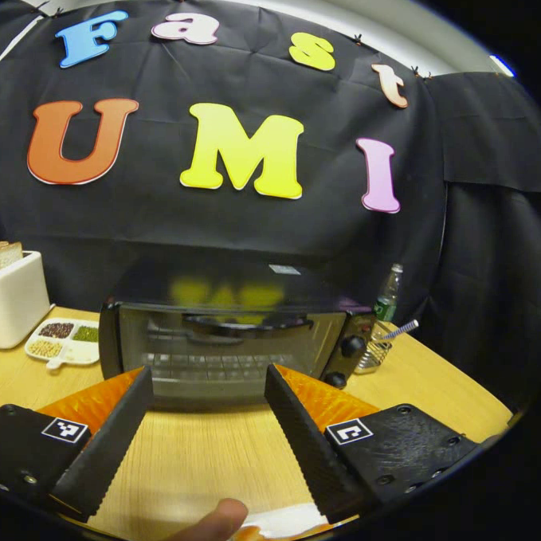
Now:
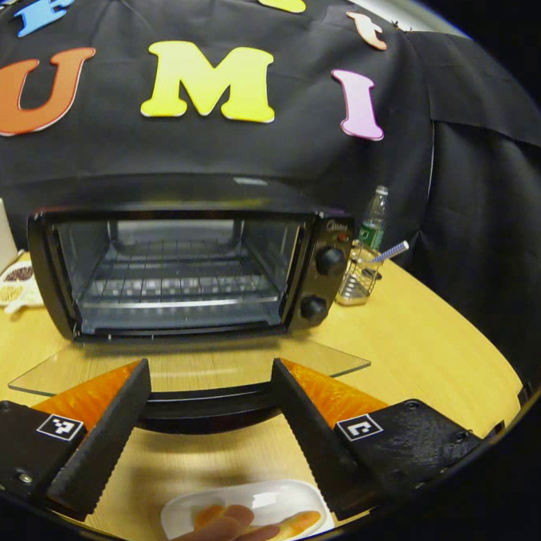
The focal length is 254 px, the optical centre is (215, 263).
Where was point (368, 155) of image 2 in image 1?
[385, 228]
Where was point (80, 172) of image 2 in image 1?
[118, 234]
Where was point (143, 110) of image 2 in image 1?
[182, 180]
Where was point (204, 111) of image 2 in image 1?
[238, 186]
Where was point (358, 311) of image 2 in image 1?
[369, 378]
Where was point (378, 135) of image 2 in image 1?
[394, 208]
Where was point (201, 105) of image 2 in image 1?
[236, 179]
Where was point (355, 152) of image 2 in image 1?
[373, 226]
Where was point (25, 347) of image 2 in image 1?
hidden
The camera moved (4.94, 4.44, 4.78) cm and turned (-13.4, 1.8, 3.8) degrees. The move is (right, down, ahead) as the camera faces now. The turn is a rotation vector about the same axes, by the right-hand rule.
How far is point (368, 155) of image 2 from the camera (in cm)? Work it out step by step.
Match in image 1: (385, 228)
Lens distortion: too large to triangulate
Estimated depth ≈ 60.8 cm
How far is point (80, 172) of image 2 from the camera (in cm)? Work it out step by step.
Match in image 1: (118, 234)
Lens distortion: too large to triangulate
Estimated depth ≈ 49.9 cm
